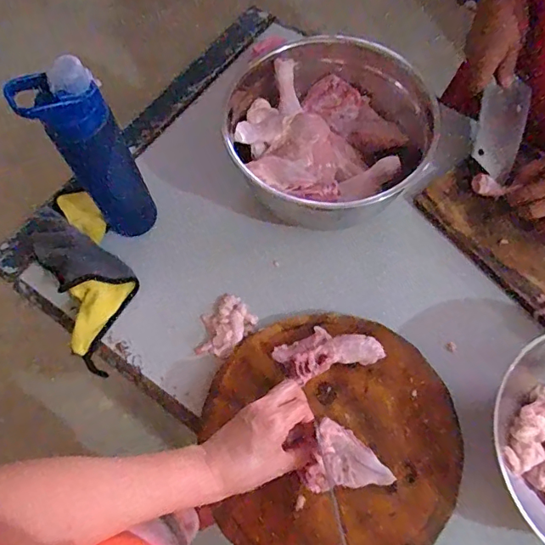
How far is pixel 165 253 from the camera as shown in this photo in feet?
2.12

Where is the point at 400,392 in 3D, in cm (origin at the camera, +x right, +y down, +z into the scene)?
(14.6, 13.7, 54.0)

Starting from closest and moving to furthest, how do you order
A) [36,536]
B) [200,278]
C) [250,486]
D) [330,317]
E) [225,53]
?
[36,536], [250,486], [330,317], [200,278], [225,53]

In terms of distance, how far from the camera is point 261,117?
611mm

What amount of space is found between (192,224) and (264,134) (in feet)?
0.53

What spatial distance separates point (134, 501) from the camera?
0.40 m

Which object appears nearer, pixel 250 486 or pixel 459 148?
pixel 250 486

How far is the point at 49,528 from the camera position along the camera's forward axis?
34.7 cm

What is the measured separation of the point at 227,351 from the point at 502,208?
0.40 m

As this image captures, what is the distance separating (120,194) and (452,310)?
0.44 m

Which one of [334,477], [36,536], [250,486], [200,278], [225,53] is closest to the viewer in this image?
[36,536]

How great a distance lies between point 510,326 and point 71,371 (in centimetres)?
115.0

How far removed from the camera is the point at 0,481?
0.35m

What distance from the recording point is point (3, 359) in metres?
1.32

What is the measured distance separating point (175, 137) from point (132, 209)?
0.515ft

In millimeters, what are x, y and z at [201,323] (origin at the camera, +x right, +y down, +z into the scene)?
(-91, 65, 608)

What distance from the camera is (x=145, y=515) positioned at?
15.97 inches

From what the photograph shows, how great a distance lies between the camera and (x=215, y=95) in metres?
0.73

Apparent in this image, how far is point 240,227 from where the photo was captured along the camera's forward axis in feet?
2.15

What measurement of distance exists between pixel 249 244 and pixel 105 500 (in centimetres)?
36.4

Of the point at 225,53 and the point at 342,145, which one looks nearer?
the point at 342,145

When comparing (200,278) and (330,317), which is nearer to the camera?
(330,317)

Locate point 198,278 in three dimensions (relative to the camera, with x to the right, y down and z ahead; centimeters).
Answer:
(-10.0, 0.9, 64.1)
